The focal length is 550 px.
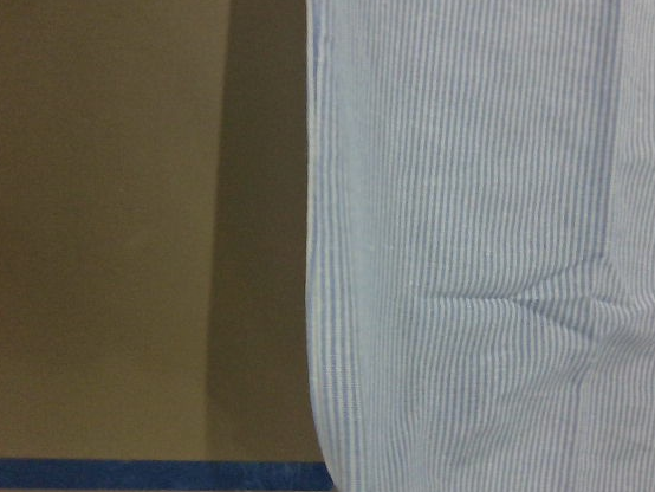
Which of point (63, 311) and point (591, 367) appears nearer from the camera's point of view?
point (63, 311)

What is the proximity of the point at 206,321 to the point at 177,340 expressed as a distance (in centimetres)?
1.1

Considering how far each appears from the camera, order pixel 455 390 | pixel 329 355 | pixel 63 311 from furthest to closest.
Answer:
1. pixel 455 390
2. pixel 63 311
3. pixel 329 355

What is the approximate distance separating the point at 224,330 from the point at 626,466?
0.165 meters

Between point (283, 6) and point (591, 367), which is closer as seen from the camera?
point (283, 6)

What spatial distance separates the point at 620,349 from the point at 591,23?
0.403 ft

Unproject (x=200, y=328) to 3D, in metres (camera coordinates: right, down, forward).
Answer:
(-0.043, 0.028, 0.184)

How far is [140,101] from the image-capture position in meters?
0.178

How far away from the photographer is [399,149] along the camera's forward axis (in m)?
0.192

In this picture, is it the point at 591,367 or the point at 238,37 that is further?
the point at 591,367

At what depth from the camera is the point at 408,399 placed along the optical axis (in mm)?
195

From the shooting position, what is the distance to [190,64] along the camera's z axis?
0.180 meters

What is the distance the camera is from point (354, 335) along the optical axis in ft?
0.517

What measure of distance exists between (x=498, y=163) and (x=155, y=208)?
4.78 inches

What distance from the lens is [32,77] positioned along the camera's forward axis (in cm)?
17.2

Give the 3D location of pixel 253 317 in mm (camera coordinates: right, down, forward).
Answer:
(-25, 24, 187)

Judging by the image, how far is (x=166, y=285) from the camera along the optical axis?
0.181 metres

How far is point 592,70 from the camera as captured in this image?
206mm

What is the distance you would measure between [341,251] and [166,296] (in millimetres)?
64

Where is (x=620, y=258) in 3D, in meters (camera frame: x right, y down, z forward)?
(0.111, 0.005, 0.211)

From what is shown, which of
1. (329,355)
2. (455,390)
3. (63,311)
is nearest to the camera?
(329,355)

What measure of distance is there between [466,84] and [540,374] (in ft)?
0.354

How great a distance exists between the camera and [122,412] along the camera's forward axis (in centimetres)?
18.0
